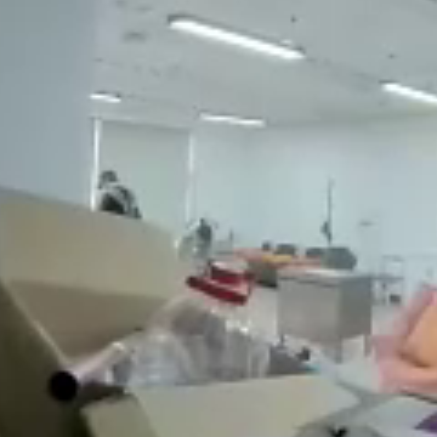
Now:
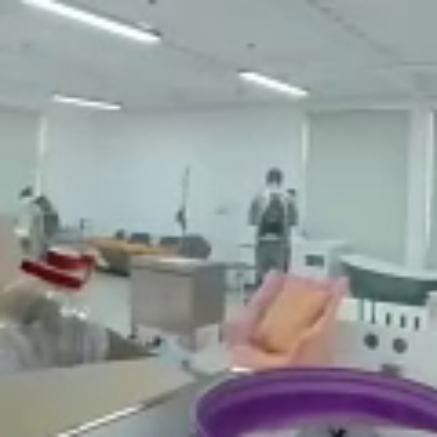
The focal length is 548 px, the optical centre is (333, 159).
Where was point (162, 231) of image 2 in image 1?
[307, 242]
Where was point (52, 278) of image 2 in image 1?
[217, 293]
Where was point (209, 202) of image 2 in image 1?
[354, 214]
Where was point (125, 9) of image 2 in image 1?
[269, 27]
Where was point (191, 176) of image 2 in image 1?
[335, 188]
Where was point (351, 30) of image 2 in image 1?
out of view
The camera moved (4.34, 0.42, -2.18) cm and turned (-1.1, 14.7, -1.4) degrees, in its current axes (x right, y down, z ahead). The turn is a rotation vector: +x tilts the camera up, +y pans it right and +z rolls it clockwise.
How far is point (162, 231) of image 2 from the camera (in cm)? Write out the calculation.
Match in image 1: (307, 242)
Lens distortion: too large to triangulate
Depth ≈ 520.3 cm
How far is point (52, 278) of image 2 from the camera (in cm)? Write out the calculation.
Match in image 1: (217, 293)
Lens distortion: too large to triangulate
Depth ≈ 82.8 cm
